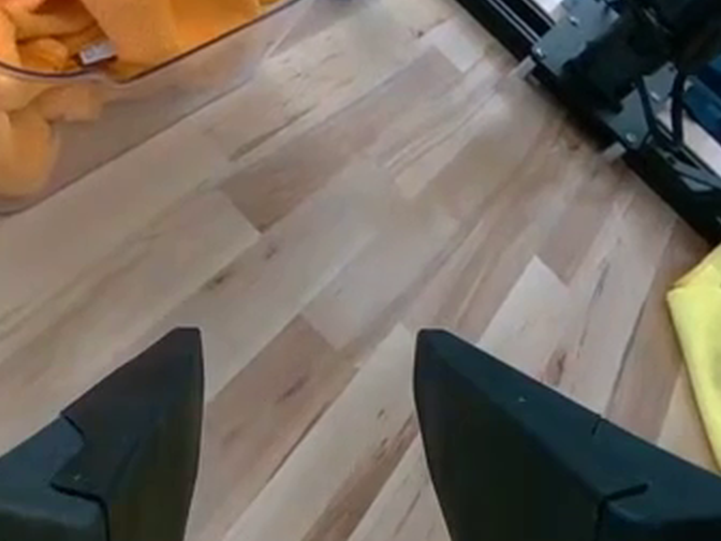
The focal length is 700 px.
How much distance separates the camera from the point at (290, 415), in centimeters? Close to 33.9 cm.
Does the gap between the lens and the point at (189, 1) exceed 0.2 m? Yes
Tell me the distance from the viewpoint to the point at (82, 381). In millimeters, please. I'd say 288 mm.
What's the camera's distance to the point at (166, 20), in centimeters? 29.3 cm or so.
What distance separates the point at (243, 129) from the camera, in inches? Estimated at 16.4 in.
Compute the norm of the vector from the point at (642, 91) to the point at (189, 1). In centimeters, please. Close to 49.7 cm.
